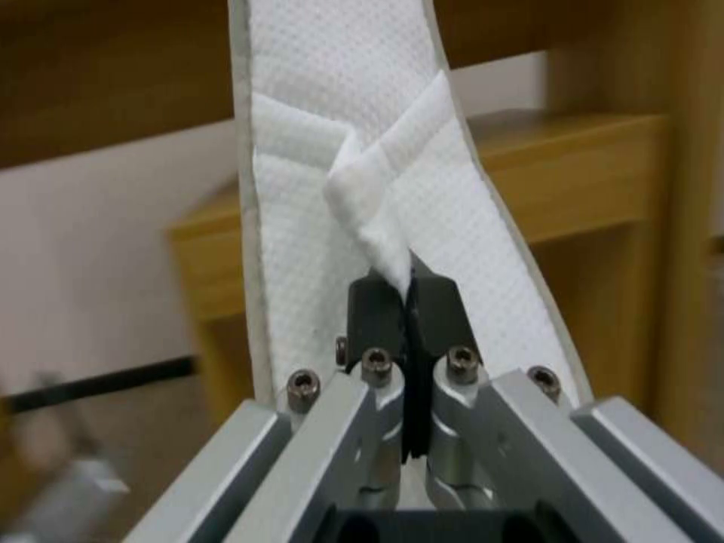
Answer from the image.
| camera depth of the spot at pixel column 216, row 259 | 0.392 m |
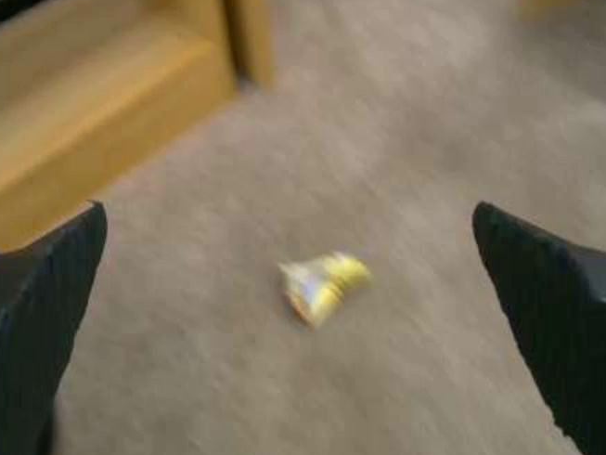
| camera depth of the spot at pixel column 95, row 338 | 0.578 m |
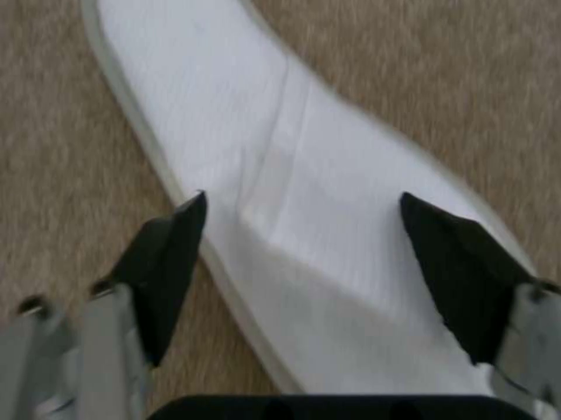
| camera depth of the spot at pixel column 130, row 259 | 0.083 m |
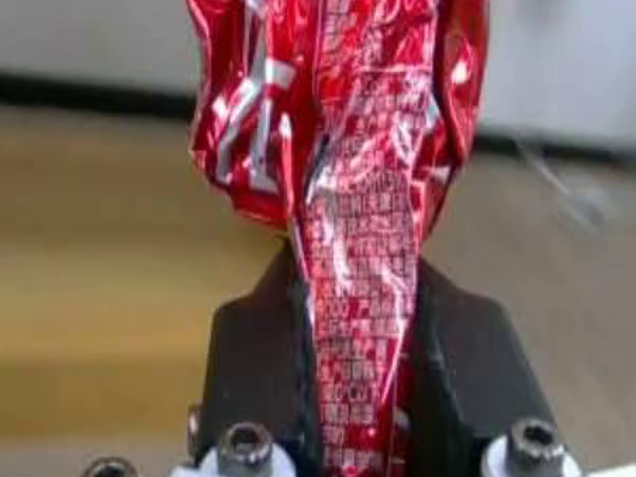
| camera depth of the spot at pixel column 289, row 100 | 0.116 m |
